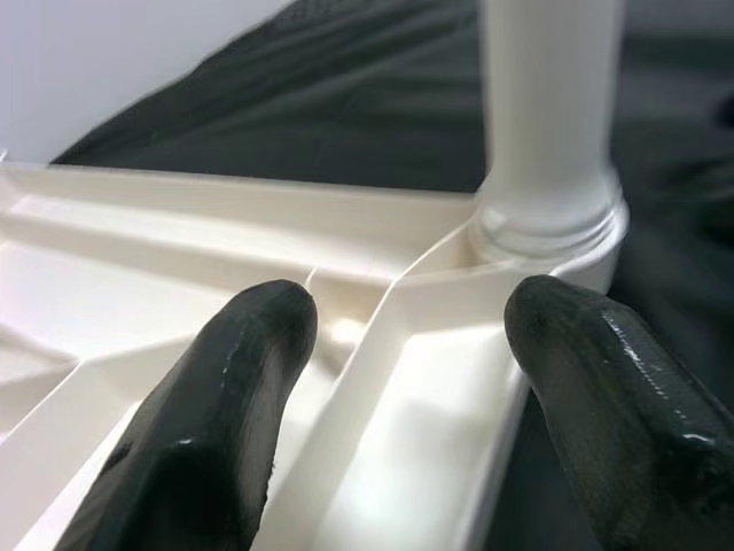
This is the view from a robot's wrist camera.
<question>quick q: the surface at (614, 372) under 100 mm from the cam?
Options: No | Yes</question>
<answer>Yes</answer>
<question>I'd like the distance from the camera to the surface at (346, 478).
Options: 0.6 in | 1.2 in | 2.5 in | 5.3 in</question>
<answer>5.3 in</answer>
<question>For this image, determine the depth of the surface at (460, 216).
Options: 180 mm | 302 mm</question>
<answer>180 mm</answer>
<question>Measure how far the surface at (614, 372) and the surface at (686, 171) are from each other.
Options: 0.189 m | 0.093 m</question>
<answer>0.189 m</answer>
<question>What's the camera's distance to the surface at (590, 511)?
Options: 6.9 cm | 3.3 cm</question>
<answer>6.9 cm</answer>
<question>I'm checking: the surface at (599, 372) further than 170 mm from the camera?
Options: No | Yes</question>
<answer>No</answer>
